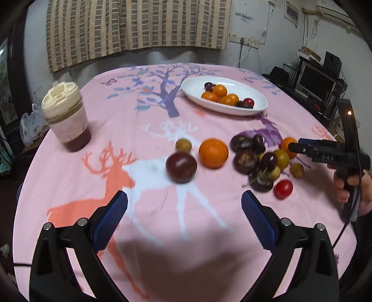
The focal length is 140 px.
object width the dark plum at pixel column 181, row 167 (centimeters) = 4.1
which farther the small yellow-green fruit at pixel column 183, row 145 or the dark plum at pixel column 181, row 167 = small yellow-green fruit
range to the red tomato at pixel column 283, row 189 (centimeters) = 16.6
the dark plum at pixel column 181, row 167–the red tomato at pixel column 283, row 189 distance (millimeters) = 151
